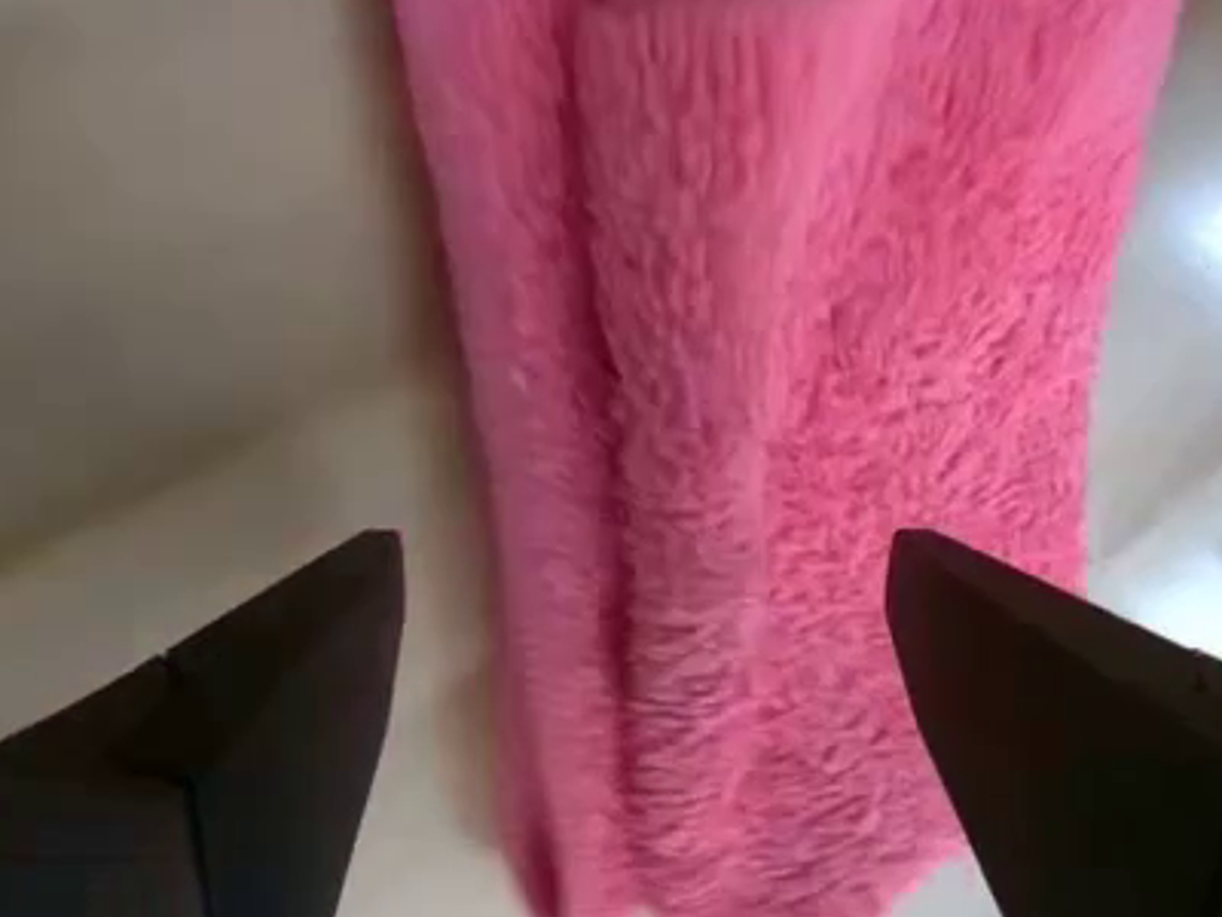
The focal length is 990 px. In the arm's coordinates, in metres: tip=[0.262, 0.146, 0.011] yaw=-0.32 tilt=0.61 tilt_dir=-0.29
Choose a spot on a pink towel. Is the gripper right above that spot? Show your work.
Pink towel: pixel (823, 301)
Where the gripper would land: (612, 528)
Offset right in the picture ~ 0.031 m
Offset up in the picture ~ 0.024 m
Picture right, in the arm's axes = (cos(yaw), sin(yaw)) = (cos(-0.32), sin(-0.32)) = (0.949, -0.315)
Picture up, in the arm's axes = (-sin(yaw), cos(yaw)) = (0.315, 0.949)
Move = offset right * picture right + offset up * picture up = 0.031 * (0.949, -0.315) + 0.024 * (0.315, 0.949) = (0.037, 0.013) m
Target = tip + move = (0.262, 0.146) + (0.037, 0.013) = (0.299, 0.159) m
Distance to move = sqrt(0.037**2 + 0.013**2) = 0.039 m
Lined up (within 0.02 m)? 0.039 >= 0.02, so no
